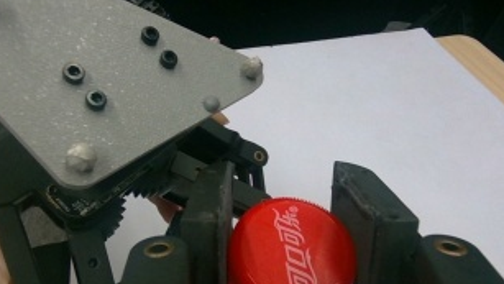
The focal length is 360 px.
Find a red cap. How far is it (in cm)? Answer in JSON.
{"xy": [289, 270], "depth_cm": 7.7}
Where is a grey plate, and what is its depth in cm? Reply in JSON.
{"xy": [79, 73], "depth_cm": 7.8}
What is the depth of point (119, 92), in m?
0.081
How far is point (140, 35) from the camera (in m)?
0.086
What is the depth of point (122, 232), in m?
0.305
